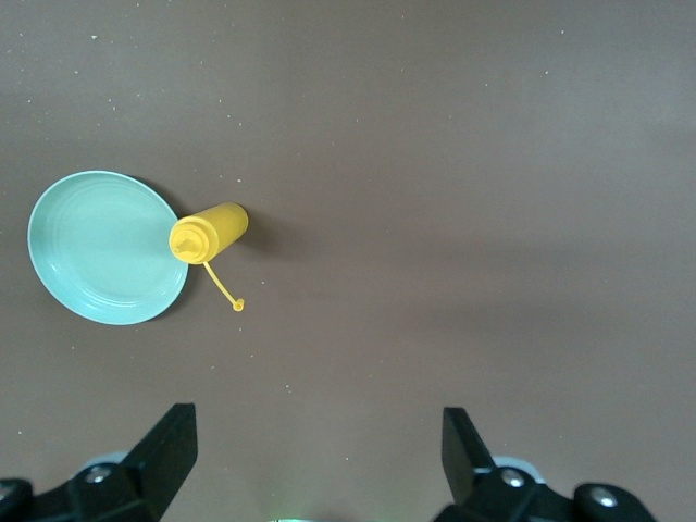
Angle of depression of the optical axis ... 75°
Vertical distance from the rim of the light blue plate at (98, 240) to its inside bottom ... 0.02m
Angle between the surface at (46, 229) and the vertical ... 57°
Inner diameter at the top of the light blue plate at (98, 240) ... 0.18m
